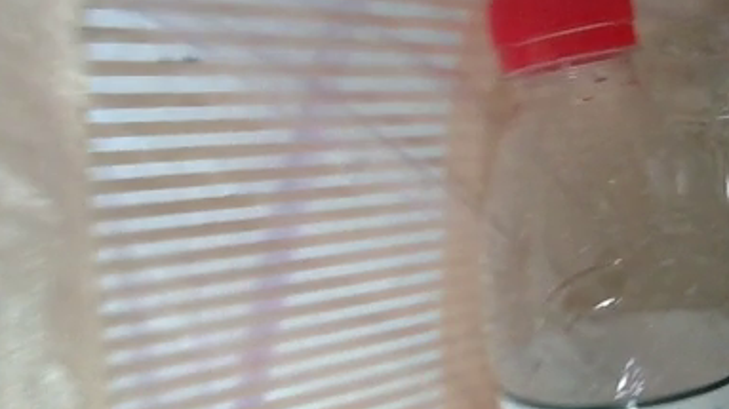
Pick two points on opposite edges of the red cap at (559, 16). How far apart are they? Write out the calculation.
Actual size ≈ 3.0 cm
Opposite edges: (492, 30), (632, 2)
Apparent size = √((632 - 492)² + (30 - 2)²) = 143 px
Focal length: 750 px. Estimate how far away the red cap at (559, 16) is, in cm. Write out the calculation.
Distance = focal length × actual size / apparent size = 750 × 3.0 / 143 = 15.7 cm
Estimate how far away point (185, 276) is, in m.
0.152
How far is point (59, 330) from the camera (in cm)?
14.2
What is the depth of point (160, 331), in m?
0.151
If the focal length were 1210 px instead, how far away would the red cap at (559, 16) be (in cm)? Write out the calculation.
Distance = focal length × actual size / apparent size = 1210 × 3.0 / 143 = 25.4 cm
